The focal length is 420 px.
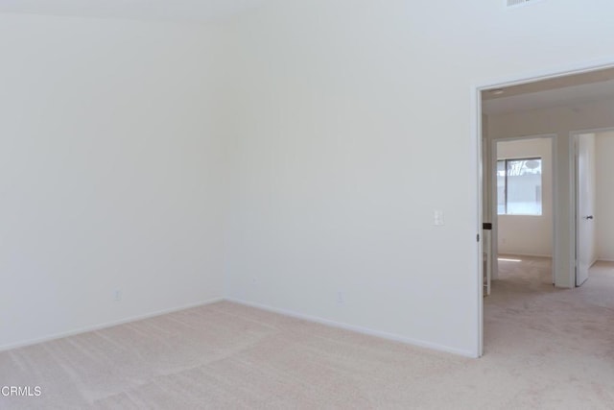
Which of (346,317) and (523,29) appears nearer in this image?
(523,29)

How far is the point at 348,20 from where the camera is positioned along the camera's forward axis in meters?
3.93

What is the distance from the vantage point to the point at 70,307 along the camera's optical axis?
400 centimetres

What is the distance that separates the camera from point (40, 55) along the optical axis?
3656mm

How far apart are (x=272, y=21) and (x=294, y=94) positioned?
0.83 meters

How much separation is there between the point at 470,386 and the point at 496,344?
946mm

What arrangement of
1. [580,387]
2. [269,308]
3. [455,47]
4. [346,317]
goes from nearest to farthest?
1. [580,387]
2. [455,47]
3. [346,317]
4. [269,308]

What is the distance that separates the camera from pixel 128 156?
14.5ft

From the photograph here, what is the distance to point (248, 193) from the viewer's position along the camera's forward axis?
199 inches

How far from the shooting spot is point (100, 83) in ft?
13.4

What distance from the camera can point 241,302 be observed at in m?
5.11

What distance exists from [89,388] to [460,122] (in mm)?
3276

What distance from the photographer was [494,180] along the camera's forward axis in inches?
253

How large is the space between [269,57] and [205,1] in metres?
1.02

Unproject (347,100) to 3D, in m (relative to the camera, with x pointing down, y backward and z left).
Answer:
(-1.00, -4.00, -0.39)

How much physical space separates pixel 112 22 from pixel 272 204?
2.34 metres

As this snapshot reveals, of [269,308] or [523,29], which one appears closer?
[523,29]

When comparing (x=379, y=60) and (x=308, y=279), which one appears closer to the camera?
(x=379, y=60)

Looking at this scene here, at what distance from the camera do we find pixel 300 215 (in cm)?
448

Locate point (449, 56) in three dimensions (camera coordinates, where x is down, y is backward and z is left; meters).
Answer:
(-1.18, -3.35, -1.13)

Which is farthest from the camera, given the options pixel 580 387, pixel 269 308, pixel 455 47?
pixel 269 308

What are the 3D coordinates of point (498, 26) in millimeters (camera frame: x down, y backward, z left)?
(-1318, -3104, -1413)

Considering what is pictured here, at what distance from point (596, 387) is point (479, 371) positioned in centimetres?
70
